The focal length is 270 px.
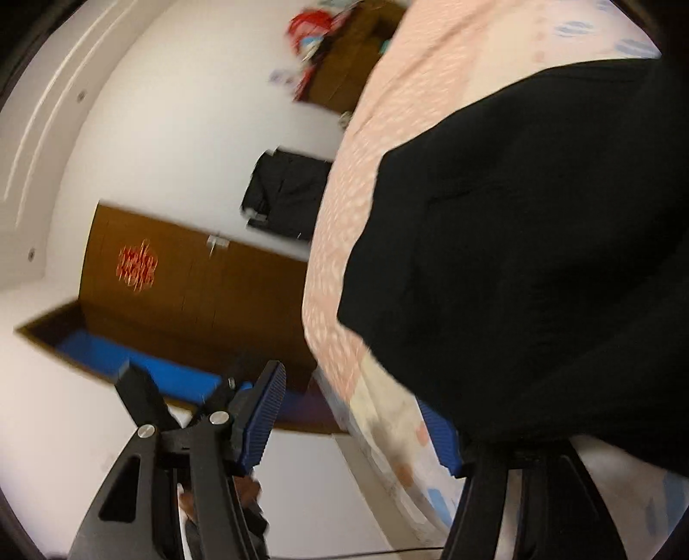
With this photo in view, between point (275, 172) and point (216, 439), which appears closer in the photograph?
point (216, 439)

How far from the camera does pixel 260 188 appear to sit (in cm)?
176.7

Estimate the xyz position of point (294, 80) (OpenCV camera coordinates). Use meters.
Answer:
(-0.368, -1.463, 1.513)

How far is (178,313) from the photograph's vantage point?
1.686m

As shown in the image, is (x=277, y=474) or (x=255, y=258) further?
(x=255, y=258)

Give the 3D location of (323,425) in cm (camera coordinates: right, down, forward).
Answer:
(-14.3, 98.0, 159.9)

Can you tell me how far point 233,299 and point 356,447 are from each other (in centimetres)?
130.0

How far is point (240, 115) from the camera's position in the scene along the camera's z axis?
165.2 centimetres

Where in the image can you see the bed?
(341, 242)

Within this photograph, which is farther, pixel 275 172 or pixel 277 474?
pixel 275 172

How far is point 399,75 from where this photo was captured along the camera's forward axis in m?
0.348

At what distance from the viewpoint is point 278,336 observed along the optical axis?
6.415 ft

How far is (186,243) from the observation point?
162.5 cm

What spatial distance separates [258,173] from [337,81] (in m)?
0.862

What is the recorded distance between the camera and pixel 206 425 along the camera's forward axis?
0.065 m

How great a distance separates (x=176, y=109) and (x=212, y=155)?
0.589m

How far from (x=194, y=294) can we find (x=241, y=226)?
2.019 feet

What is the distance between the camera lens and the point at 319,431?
1.517 m
